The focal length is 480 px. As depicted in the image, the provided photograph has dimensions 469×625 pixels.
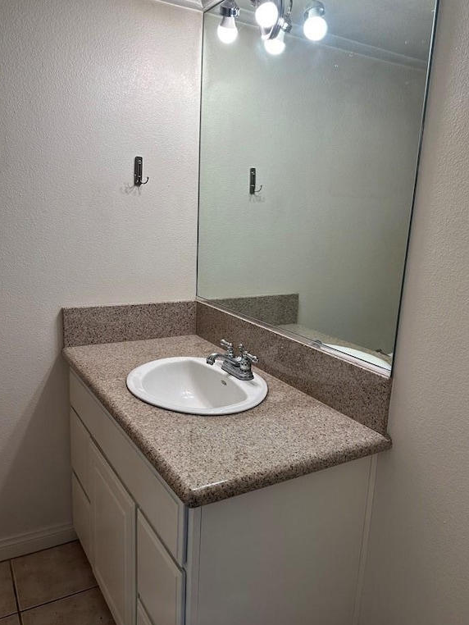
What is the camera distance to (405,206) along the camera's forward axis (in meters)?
1.19

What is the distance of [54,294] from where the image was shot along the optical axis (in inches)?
72.8

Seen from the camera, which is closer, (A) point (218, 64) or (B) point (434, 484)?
(B) point (434, 484)

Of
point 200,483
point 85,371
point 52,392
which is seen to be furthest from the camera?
point 52,392

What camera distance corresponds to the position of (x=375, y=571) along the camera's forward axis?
1325mm

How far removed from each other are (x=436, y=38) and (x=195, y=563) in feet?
4.18

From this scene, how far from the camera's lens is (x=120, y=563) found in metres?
1.44

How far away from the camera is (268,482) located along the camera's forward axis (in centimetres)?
104

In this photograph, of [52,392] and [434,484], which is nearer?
[434,484]

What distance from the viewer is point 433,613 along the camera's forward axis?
1152mm

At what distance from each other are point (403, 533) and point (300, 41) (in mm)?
1515

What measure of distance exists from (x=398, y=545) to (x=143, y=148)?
1618 millimetres

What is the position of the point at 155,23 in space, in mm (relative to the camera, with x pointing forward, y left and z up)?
(1853, 301, 1101)

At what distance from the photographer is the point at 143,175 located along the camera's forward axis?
6.33 feet

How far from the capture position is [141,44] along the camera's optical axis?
6.03ft

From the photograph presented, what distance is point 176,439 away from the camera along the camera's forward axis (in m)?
1.16

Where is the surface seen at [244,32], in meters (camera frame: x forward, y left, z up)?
(1.80, -0.04, 1.04)

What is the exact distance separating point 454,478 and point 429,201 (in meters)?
0.64

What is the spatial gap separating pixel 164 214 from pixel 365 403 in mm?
1160

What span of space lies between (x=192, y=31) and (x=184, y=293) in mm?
1054

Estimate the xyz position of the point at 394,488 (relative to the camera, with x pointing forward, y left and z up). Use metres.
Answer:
(1.25, -0.42, -0.46)

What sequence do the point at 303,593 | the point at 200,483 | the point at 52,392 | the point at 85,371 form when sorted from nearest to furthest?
the point at 200,483 → the point at 303,593 → the point at 85,371 → the point at 52,392

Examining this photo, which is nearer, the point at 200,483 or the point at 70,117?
the point at 200,483
